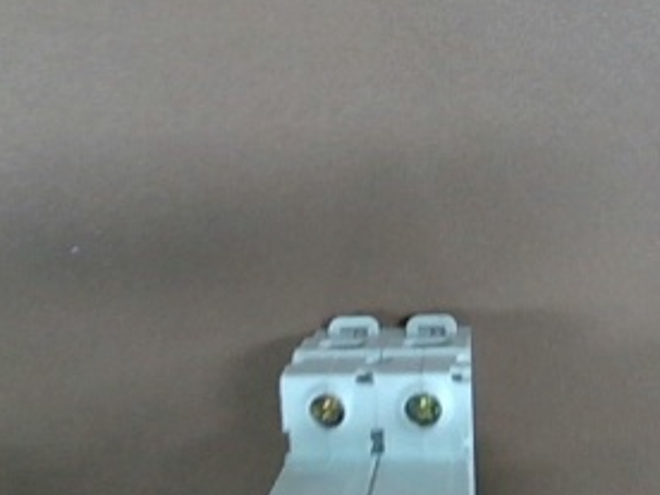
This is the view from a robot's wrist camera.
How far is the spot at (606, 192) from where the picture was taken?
7.9 inches from the camera.

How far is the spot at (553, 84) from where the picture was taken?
7.8 inches from the camera.

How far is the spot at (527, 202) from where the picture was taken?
8.0 inches from the camera.

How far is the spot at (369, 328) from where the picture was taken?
8.2 inches from the camera.

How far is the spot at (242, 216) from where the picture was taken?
8.4 inches from the camera.

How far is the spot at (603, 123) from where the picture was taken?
7.8 inches from the camera.

